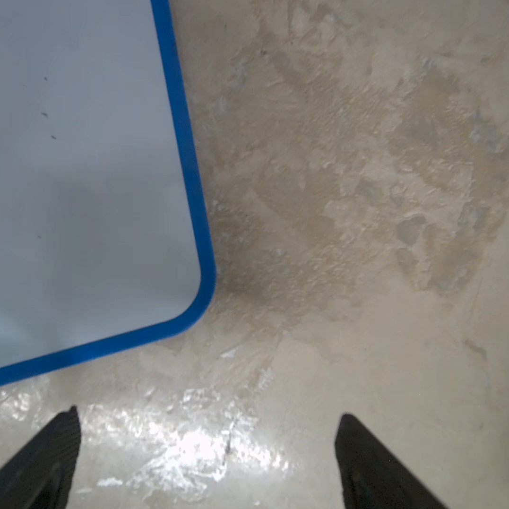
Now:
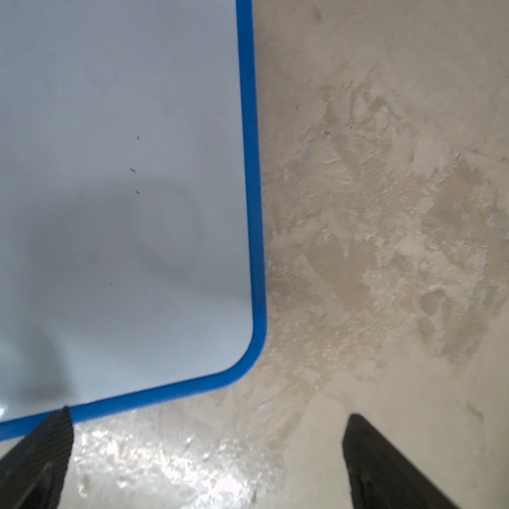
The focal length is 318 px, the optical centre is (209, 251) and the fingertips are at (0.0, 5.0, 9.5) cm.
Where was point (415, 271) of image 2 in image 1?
[387, 198]
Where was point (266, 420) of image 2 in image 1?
[231, 369]
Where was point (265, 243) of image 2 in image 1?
[203, 181]
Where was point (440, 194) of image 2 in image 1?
[408, 109]
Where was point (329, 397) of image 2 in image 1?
[299, 341]
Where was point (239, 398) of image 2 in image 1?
[198, 347]
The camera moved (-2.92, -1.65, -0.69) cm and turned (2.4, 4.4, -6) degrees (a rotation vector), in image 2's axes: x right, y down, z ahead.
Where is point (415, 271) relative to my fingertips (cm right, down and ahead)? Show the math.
Same point in image 1: (387, 198)
Lens distortion: small
Corrected for the turn = (387, 198) rotated by (-2.4, -4.4, 6) degrees = (359, 230)
Disparity in x = 359 - 415 = -56 px
Pixels from centre = 359 - 209 = 150 px
Depth = (focal length * move right - pixels from centre * move ahead) / disparity = (318 * (-2.92) - 150 * (-0.69)) / (-56) = (-928.56 - (-103.5)) / (-56) = -825.06 / (-56) = 14.7 cm
Right of the camera = (x - centre x) * depth / focal length = (415 - 209) * 14.7 / 318 = 9.5 cm
Down from the camera = (y - centre y) * depth / focal length = (271 - 251) * 14.7 / 318 = 0.9 cm
Offset = (right, down, depth) - fingertips = (9.5, 0.9, 14.7) - (0.0, 5.0, 9.5) = (9.5, -4.1, 5.2) cm
Is that point where the fingertips would close? no
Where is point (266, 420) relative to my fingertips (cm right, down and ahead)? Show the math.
Same point in image 1: (231, 369)
Lens distortion: small
Corrected for the turn = (231, 369) rotated by (-2.4, -4.4, 6) degrees = (193, 385)
Disparity in x = 193 - 266 = -73 px
Pixels from centre = 193 - 209 = -16 px
Depth = (focal length * move right - pixels from centre * move ahead) / disparity = (318 * (-2.92) - (-16) * (-0.69)) / (-73) = (-928.56 - 11.04) / (-73) = -939.6 / (-73) = 12.9 cm
Right of the camera ≈ 2.3 cm
Down from the camera ≈ 6.4 cm
Offset = (right, down, depth) - fingertips = (2.3, 6.4, 12.9) - (0.0, 5.0, 9.5) = (2.3, 1.4, 3.4) cm
Is that point where the fingertips would close? no
